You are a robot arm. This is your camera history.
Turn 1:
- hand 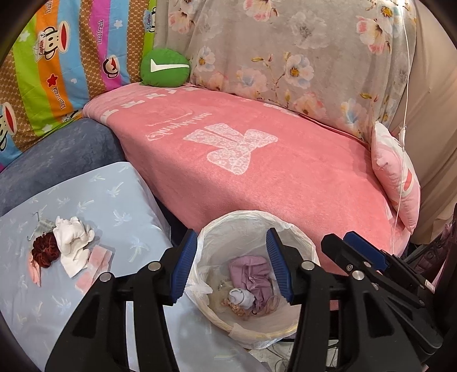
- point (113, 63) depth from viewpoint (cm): 64.8
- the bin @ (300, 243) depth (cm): 32.9
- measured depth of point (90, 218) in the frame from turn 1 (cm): 28.4
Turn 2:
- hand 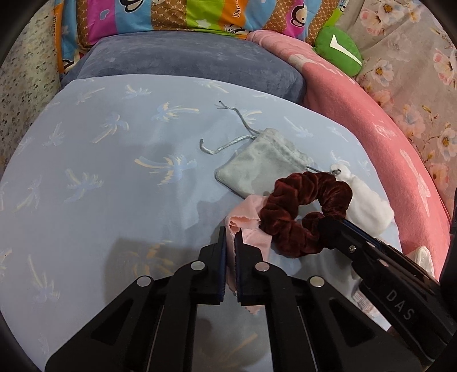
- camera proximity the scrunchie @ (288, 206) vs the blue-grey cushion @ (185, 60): scrunchie
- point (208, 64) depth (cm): 35.0
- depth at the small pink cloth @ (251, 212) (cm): 12.3
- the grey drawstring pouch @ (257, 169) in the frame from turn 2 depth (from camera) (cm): 16.9
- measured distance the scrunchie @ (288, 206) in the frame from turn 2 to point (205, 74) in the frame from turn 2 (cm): 38.3
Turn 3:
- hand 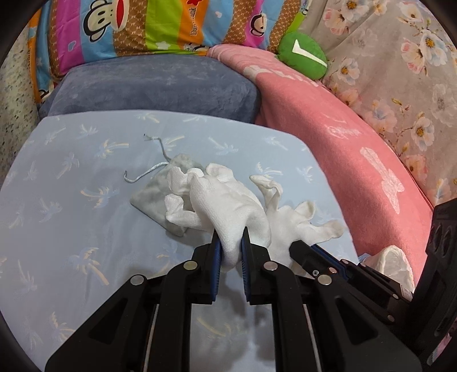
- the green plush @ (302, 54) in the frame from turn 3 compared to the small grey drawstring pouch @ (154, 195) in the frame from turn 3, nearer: small grey drawstring pouch
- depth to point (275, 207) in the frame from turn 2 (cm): 12.7
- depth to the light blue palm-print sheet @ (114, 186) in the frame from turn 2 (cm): 12.7
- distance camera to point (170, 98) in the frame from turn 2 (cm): 20.4
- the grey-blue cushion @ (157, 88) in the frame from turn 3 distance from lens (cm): 38.7
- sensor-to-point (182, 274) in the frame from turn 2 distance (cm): 7.2
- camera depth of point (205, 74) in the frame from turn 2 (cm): 35.9
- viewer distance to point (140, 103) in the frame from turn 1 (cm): 66.3
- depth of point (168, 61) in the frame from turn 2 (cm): 29.9
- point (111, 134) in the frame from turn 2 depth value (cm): 15.2
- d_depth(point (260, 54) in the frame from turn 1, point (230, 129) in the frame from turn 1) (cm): 13.8
